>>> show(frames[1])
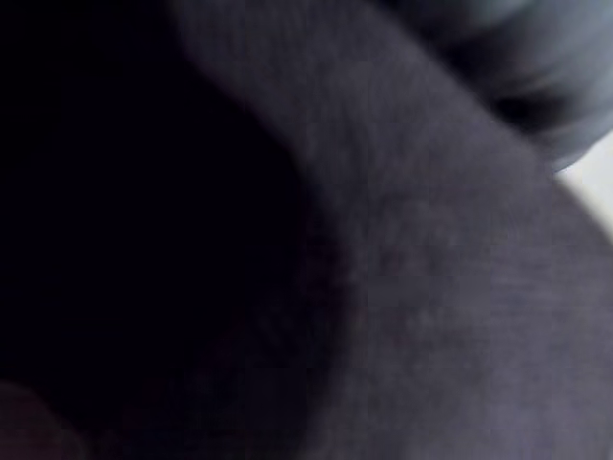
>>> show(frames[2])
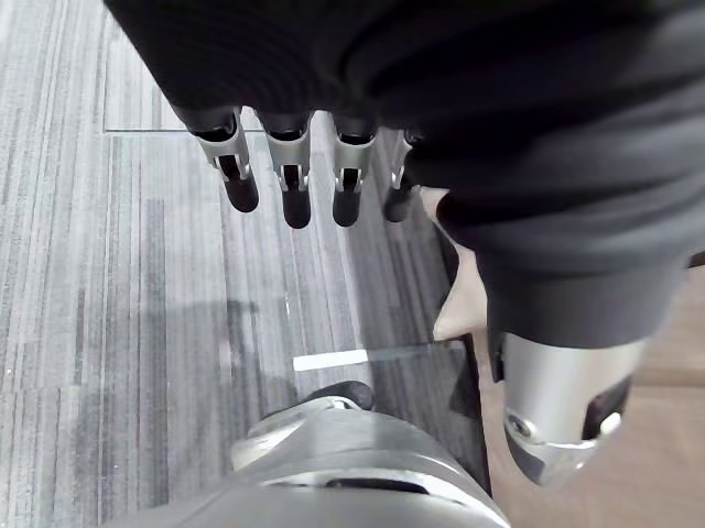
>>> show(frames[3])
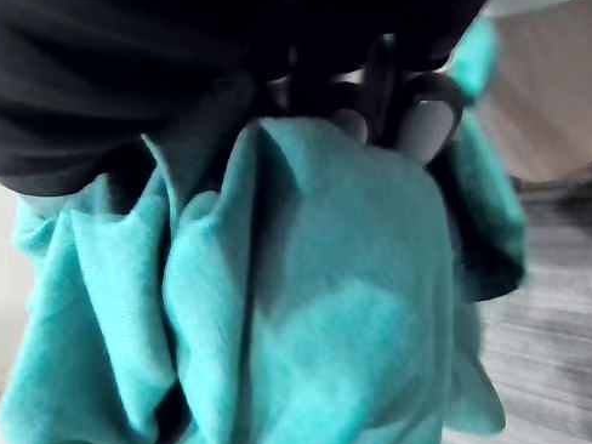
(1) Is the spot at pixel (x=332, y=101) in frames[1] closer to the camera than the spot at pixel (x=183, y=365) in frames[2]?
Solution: yes
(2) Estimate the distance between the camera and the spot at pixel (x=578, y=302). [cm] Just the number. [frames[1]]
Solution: 5.2
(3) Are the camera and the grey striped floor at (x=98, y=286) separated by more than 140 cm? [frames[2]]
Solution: no
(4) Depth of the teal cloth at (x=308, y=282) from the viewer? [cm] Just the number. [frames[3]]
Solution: 6.4
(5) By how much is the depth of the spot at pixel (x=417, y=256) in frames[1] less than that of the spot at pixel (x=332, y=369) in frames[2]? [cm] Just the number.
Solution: 53.6
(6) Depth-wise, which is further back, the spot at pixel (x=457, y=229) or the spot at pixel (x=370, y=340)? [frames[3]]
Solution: spot at pixel (x=457, y=229)
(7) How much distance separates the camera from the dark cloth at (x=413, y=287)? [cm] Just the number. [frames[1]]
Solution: 4.7
